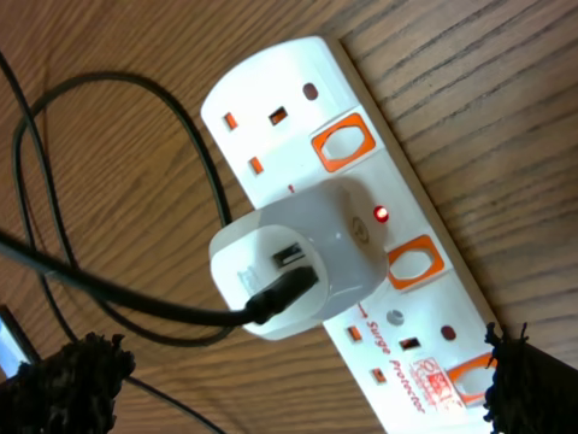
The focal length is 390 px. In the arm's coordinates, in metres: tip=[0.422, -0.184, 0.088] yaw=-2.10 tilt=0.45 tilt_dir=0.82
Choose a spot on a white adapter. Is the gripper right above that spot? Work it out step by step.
White adapter: at (312, 230)
Going straight down, the gripper lands at: (364, 282)
Error right in the image ≈ -0.017 m
Error up in the image ≈ 0.017 m
Image right, in the arm's axes = (cos(yaw), sin(yaw)) = (cos(-2.10), sin(-2.10)) = (-0.505, -0.863)
Image up, in the arm's axes = (-sin(yaw), cos(yaw)) = (0.863, -0.505)
Move = error right × image right + error up × image up = -0.017 × (-0.505, -0.863) + 0.017 × (0.863, -0.505) = (0.023, 0.006) m
Goal = tip + move = (0.422, -0.184) + (0.023, 0.006) = (0.445, -0.178) m
Length of the move = √(0.023² + 0.006²) = 0.024 m
Lined up (within 0.02 m)? 0.024 ≥ 0.02, so no
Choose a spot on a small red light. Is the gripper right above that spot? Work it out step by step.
Small red light: at (379, 211)
Going straight down, the gripper lands at: (364, 282)
Error right in the image ≈ -0.004 m
Error up in the image ≈ 0.015 m
Image right, in the arm's axes = (cos(yaw), sin(yaw)) = (cos(-2.10), sin(-2.10)) = (-0.505, -0.863)
Image up, in the arm's axes = (-sin(yaw), cos(yaw)) = (0.863, -0.505)
Move = error right × image right + error up × image up = -0.004 × (-0.505, -0.863) + 0.015 × (0.863, -0.505) = (0.015, -0.004) m
Goal = tip + move = (0.422, -0.184) + (0.015, -0.004) = (0.437, -0.188) m
Length of the move = √(0.015² + (-0.004)²) = 0.016 m
Lined up (within 0.02 m)? 0.016 < 0.02, so yes
